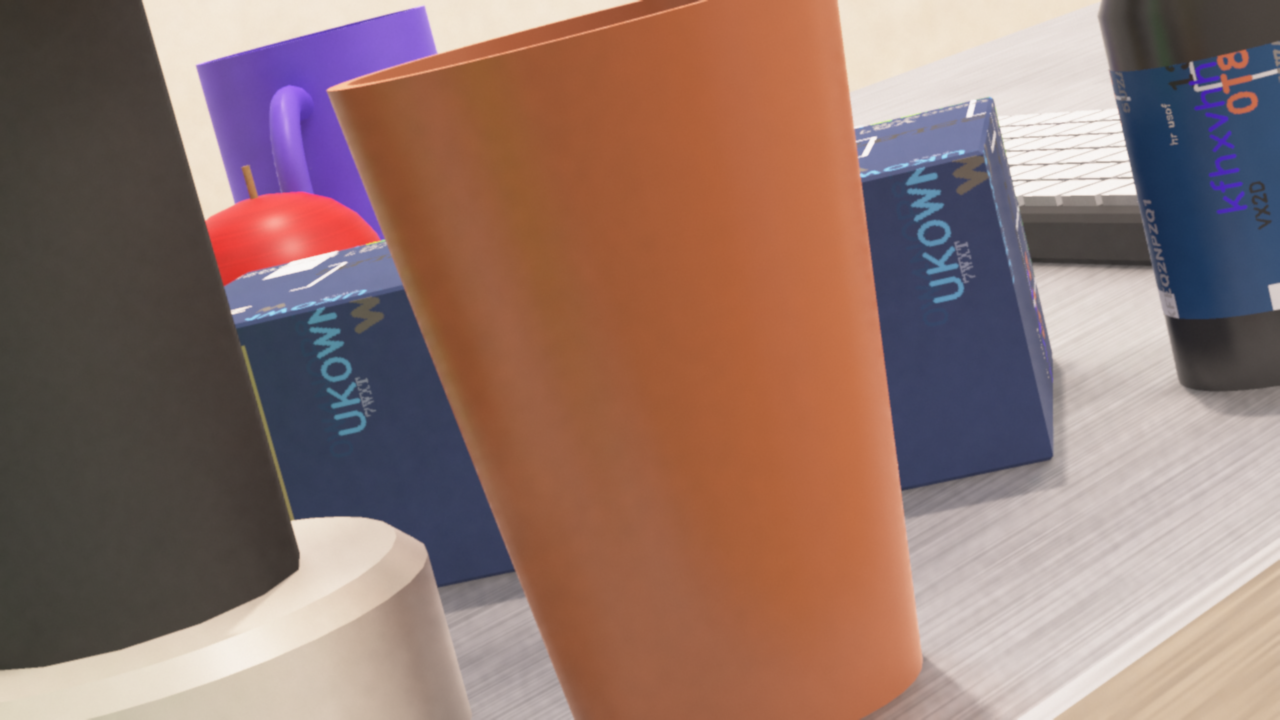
> Say the depth of the surface at [1232, 149]. A rough figure will do. Tell me briefly.
Relative to the camera, the surface at [1232, 149] sits at a depth of 50 cm.
> how far away is the surface at [150, 644] from the camera in this shot
A rough figure will do. Tell me briefly.
The surface at [150, 644] lies at roughly 38 cm from the camera.
> How far is the surface at [41, 639] located from the surface at [1271, 291]? A rough figure will do. Tell me briefly.
Taking depth into account, the surface at [41, 639] and the surface at [1271, 291] are 25 cm apart.
